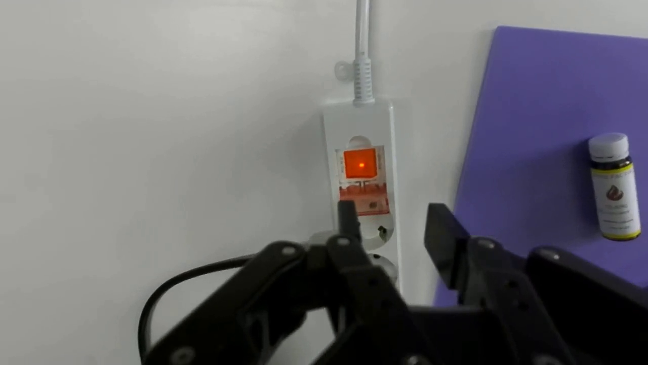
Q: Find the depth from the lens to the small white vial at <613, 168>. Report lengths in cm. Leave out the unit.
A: 26.1
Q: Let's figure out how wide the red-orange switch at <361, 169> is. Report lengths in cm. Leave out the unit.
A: 2.1
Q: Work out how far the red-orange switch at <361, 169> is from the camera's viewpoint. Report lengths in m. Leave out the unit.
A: 0.258
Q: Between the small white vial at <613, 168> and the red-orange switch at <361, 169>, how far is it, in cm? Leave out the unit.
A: 17.7
